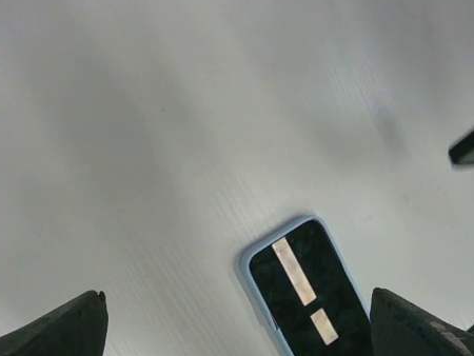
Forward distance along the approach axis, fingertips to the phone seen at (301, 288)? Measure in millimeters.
113
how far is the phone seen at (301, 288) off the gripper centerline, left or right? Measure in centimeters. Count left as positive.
-4.8
